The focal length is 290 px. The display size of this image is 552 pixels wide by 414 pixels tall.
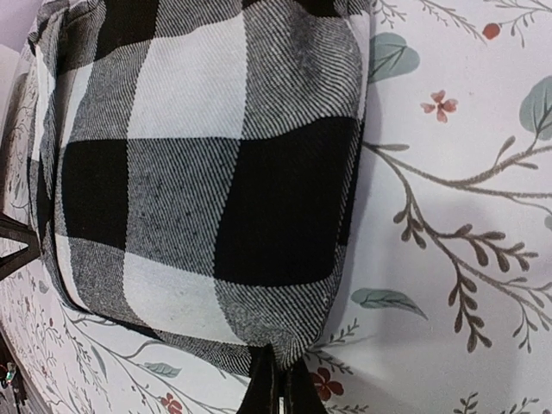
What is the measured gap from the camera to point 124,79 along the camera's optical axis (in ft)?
0.31

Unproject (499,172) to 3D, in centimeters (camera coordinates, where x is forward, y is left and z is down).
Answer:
(7.1, -6.7, -1.0)

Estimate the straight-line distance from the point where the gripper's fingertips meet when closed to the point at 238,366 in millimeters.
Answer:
17

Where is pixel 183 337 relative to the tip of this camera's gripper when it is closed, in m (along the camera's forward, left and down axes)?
(0.004, 0.036, -0.004)

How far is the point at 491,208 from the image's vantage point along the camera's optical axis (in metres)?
0.07

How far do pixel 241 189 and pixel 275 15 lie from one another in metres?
0.05

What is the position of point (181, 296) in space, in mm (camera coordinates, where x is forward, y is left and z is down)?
(90, 31, 30)

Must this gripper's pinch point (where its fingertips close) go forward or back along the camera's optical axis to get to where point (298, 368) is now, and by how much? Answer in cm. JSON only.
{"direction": "back", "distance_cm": 1.9}

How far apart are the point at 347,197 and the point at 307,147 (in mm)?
22

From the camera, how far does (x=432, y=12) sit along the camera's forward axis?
3.15 inches

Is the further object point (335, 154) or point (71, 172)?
point (71, 172)

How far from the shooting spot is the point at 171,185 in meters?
0.09

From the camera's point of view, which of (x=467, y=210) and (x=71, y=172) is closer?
(x=467, y=210)

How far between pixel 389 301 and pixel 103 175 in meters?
0.11

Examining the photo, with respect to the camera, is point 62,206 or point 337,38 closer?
point 337,38

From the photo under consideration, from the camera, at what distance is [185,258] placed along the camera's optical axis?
8.8 cm

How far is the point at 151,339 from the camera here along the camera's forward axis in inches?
5.11

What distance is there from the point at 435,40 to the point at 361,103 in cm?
3.9

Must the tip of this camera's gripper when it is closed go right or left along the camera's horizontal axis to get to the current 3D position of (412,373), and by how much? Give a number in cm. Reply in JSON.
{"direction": "right", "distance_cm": 4.2}

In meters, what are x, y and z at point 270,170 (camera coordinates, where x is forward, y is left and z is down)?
(0.079, 0.002, -0.010)

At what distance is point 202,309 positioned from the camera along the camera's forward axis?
89 mm

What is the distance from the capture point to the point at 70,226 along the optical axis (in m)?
0.10

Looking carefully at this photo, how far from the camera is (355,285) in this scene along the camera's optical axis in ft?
0.29

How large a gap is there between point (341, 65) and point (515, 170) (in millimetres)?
62

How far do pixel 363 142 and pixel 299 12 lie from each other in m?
0.05
